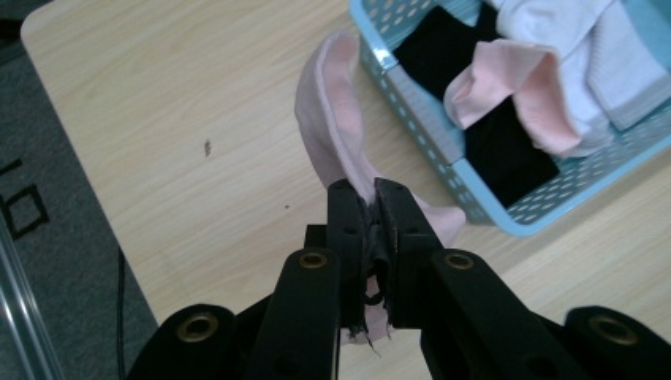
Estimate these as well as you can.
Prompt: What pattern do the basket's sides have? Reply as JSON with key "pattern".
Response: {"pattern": "rows of small holes"}

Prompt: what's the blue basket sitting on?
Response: a light wood-grain table

Prompt: how far away is the point at x=171, y=143 from the basket wall at pixel x=443, y=149
Report lengths in centimeters. Number only.
Response: 24.5

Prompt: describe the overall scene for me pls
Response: A black gripper is holding a pale pink piece of fabric, possibly a sock, over a light wood table. At the upper right, a blue plastic basket holds white, black and pink fabric items that look like socks. Dark grey carpet is visible past the table edge on the left.

